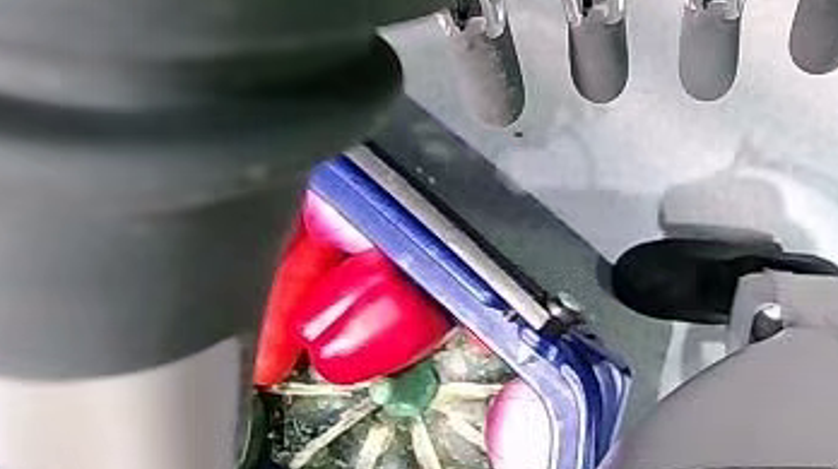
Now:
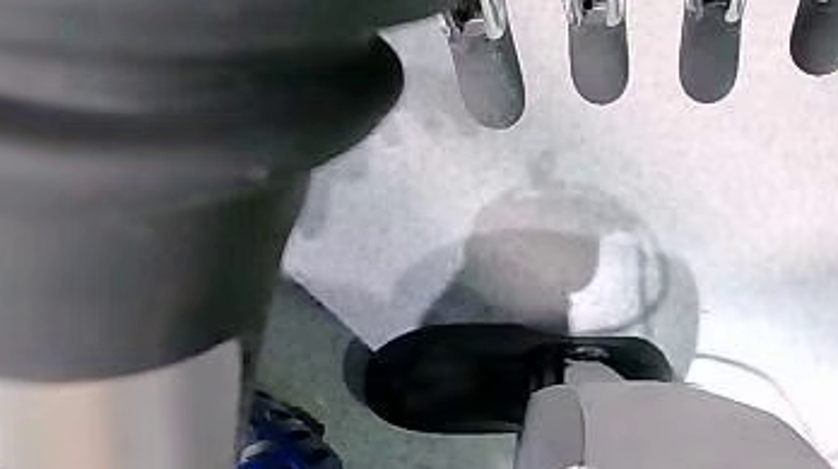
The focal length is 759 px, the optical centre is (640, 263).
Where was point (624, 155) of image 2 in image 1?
[803, 102]
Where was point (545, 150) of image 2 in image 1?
[737, 104]
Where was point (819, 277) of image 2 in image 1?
out of view
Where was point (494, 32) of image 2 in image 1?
on the gripper
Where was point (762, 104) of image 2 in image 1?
out of view
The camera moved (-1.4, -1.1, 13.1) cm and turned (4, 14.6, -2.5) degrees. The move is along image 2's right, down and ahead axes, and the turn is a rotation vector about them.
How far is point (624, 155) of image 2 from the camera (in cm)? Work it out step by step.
Match in image 1: (803, 102)
Lens distortion: small
Without the rotation = (803, 102) rotated by (-4, -14.6, 2.5) degrees = (612, 163)
Disparity in x = 612 - 624 = -12 px
Pixels from centre = 612 - 640 = -28 px
Depth = (focal length * move right - pixels from centre * move ahead) / disparity = (759 * (-1.4) - (-28) * 13.1) / (-12) = (-1062.6 - (-366.8)) / (-12) = -695.8 / (-12) = 58.0 cm
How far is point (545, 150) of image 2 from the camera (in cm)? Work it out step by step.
Match in image 1: (737, 104)
Lens distortion: small
Without the rotation = (737, 104) rotated by (-4, -14.6, 2.5) degrees = (548, 159)
Disparity in y = 159 - 150 = 9 px, too small to triangulate
Depth by eye ~ 56.7 cm
